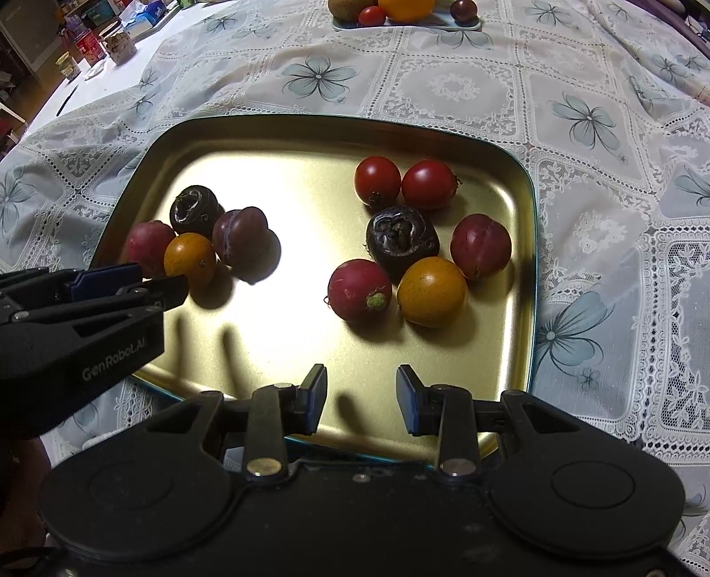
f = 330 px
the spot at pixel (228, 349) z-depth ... 201 mm.
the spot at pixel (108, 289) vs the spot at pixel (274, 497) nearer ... The spot at pixel (274, 497).
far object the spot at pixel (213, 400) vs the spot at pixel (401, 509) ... The spot at pixel (213, 400).
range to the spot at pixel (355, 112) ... 257 mm.
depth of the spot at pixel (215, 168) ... 254 mm.
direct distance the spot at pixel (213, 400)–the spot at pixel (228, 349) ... 131 mm.
